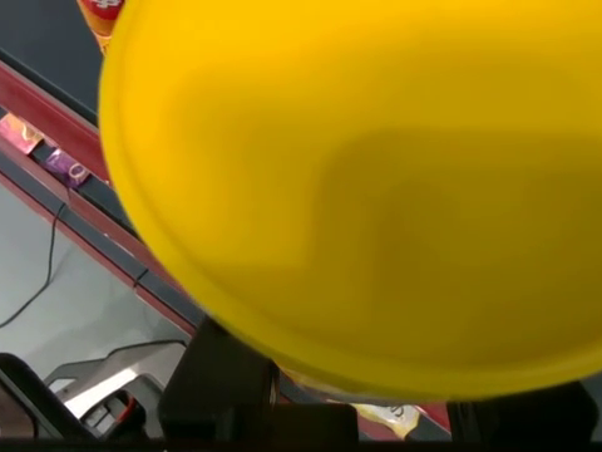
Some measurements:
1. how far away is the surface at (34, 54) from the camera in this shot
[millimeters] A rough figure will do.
Roughly 382 millimetres.
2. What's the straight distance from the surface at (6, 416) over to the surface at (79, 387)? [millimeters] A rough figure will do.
Approximately 666 millimetres.
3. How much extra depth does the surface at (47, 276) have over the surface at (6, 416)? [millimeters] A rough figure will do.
The surface at (47, 276) sits 927 millimetres further back.
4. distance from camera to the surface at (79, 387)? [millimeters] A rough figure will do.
That's 907 millimetres.
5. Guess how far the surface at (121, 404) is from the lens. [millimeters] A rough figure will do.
About 939 millimetres.
